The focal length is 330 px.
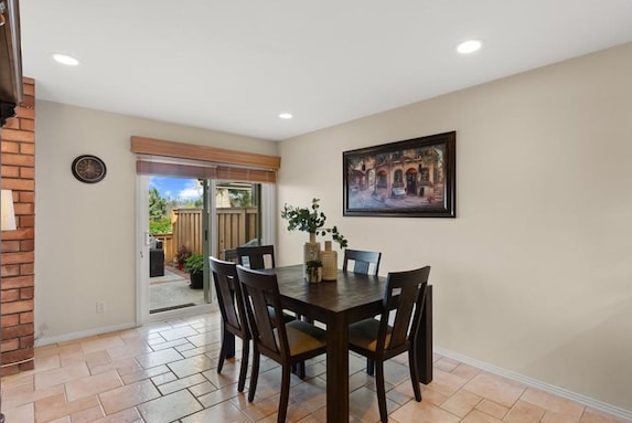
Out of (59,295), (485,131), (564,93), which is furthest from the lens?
(59,295)

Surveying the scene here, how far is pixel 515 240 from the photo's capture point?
8.55ft

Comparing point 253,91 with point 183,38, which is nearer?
point 183,38

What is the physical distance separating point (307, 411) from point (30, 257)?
2661 millimetres

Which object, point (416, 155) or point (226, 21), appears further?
point (416, 155)

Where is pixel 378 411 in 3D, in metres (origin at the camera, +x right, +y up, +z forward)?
(0.42, -1.34, 2.21)

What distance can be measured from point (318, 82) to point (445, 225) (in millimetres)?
1720

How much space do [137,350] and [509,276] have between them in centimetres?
340

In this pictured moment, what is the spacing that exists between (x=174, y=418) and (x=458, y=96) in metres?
3.32

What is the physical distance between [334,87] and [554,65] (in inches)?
66.3

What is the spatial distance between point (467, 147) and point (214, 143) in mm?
3123

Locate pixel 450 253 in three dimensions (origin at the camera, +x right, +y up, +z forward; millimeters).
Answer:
(1238, -384, 3015)

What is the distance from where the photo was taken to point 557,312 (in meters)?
2.38

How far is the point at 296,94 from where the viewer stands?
314 cm

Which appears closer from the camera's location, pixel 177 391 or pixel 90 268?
pixel 177 391

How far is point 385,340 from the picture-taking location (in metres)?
2.14

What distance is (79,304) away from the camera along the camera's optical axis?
11.6ft

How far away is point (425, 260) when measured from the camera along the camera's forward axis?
3.22m

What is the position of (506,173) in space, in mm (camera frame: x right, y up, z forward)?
(1552, 305, 2660)

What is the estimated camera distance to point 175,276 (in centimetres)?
493

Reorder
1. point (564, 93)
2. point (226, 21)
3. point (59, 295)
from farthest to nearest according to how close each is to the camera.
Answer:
point (59, 295), point (564, 93), point (226, 21)

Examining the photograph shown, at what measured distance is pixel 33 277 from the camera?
293 cm

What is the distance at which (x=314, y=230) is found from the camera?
2.86 m
